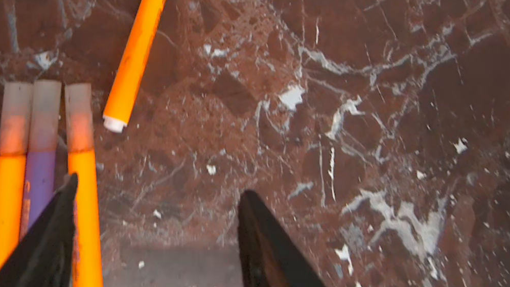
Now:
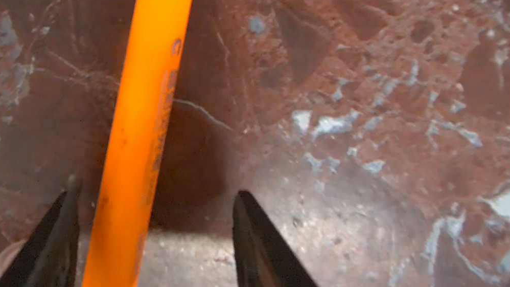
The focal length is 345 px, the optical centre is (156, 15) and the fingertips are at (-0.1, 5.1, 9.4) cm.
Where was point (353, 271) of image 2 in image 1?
[226, 121]
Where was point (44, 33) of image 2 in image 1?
out of view
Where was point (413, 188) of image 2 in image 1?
[250, 86]
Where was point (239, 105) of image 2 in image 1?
[182, 37]
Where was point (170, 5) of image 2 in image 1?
out of view
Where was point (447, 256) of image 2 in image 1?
[263, 119]
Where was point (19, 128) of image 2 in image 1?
[82, 30]
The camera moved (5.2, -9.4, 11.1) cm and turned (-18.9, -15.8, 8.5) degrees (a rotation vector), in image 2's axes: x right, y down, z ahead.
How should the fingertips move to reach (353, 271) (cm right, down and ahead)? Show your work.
Match in image 1: (226, 121)
Lens distortion: small
Without the rotation = (226, 121) rotated by (18.9, 15.8, -8.5) degrees = (337, -11)
Shift in y = -11 - 271 = -282 px
Pixels from centre = -11 - 15 = -26 px
Depth = (focal length × move down - pixels from centre × move ahead) / shift = (345 × (-9.4) - (-26) × 11.1) / (-282) = (-3243 - (-288.6)) / (-282) = -2954.4 / (-282) = 10.5 cm
Right of the camera ≈ 6.0 cm
Down from the camera ≈ 7.3 cm
From the fingertips = (right, down, depth) - fingertips = (6.0, 7.3, 10.5) - (-0.1, 5.1, 9.4) = (6.1, 2.2, 1.1) cm
Between the fingers? no
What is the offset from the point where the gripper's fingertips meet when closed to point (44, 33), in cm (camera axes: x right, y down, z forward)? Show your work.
Match in image 1: out of view, so can't triangulate
Depth by eye ≈ 10.4 cm
Right of the camera = (x - centre x) × depth / focal length = (44 - 156) × 10.4 / 345 = -3.4 cm
Down from the camera = (y - centre y) × depth / focal length = (33 - 15) × 10.4 / 345 = 0.5 cm
From the fingertips = (right, down, depth) - fingertips = (-3.4, 0.5, 10.4) - (-0.1, 5.1, 9.4) = (-3.3, -4.6, 1.0) cm
Between the fingers? no
